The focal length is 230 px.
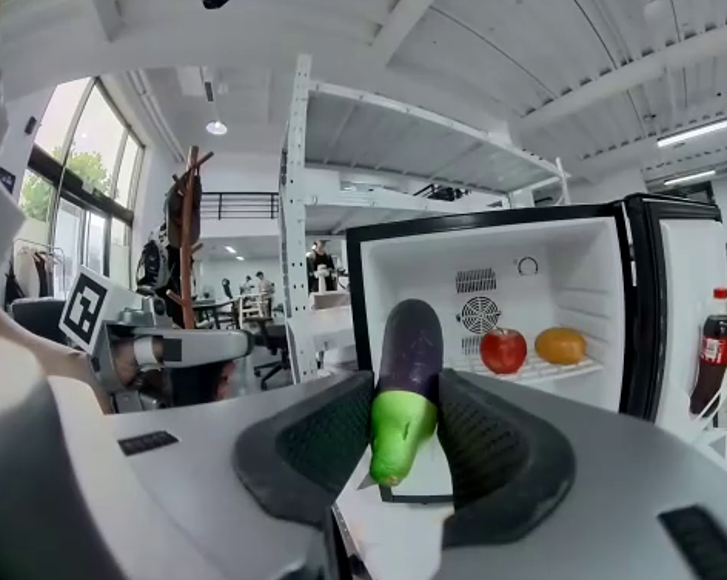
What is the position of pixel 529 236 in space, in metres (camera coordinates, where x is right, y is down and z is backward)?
(0.252, -0.078, -0.294)

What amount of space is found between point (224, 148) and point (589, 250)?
739.6cm

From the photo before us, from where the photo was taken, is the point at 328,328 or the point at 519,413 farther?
the point at 328,328

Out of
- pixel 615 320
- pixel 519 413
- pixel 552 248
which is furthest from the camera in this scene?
pixel 552 248

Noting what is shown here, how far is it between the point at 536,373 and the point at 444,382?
0.341 metres

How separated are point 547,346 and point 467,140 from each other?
110.2cm

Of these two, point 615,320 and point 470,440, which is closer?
point 470,440

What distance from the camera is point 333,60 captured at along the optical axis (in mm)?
1222

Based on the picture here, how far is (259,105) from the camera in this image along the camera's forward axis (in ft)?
12.393

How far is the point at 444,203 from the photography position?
2.696 feet

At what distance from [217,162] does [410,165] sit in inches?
254.66

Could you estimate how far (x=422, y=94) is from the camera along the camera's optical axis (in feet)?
4.954

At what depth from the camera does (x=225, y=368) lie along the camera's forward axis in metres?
0.210

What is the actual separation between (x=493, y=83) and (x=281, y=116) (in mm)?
4490

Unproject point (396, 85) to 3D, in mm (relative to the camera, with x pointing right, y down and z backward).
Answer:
(205, -1644, -1444)

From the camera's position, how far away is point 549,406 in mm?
61

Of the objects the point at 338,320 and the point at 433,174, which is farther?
the point at 433,174

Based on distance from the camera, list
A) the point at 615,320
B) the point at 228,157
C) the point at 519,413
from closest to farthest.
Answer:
the point at 519,413
the point at 615,320
the point at 228,157

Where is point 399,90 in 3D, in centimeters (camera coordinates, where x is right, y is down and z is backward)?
(23.5, -161.7, -146.7)

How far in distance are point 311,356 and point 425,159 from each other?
121.5 centimetres

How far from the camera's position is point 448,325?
0.489 meters

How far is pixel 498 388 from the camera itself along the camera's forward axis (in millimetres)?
81

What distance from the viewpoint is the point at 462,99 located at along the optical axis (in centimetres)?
161.9
